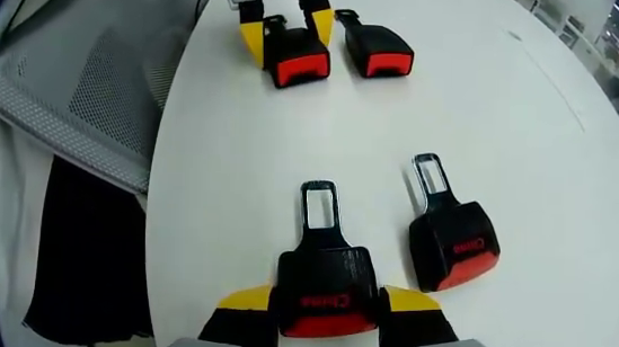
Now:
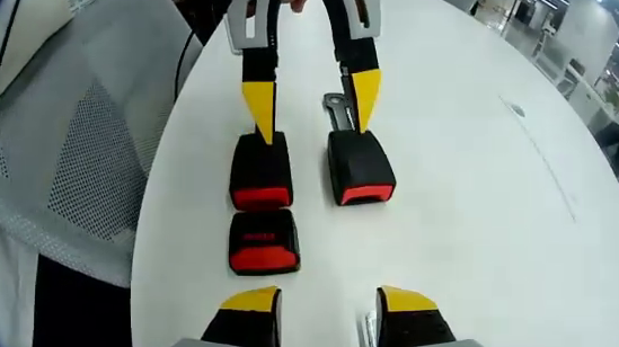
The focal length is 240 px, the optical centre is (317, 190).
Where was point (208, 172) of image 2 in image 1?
[232, 69]
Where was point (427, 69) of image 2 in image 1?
out of view
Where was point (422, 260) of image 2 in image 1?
[449, 126]
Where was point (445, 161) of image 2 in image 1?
[453, 61]
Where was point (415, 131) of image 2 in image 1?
[421, 38]
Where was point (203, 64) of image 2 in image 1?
[212, 7]
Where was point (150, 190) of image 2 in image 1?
[172, 93]
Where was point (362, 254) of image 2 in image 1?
[392, 115]
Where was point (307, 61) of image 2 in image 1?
out of view
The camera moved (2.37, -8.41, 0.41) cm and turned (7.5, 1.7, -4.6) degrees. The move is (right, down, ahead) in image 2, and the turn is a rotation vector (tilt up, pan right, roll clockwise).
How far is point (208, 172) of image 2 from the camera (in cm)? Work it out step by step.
Same point in image 1: (232, 69)
Lens distortion: too large to triangulate
Depth by eye ≈ 21.8 cm
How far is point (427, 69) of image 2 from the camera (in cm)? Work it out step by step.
Same point in image 1: out of view, so can't triangulate
Depth by eye ≈ 35.4 cm
